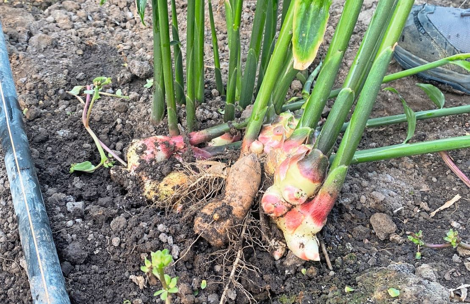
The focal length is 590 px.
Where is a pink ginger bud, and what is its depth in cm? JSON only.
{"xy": [311, 217], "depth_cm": 42.2}
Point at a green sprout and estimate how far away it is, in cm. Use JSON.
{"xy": [86, 123], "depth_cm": 51.5}
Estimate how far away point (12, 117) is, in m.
0.489
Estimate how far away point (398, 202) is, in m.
0.482
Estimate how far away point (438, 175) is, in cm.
51.3
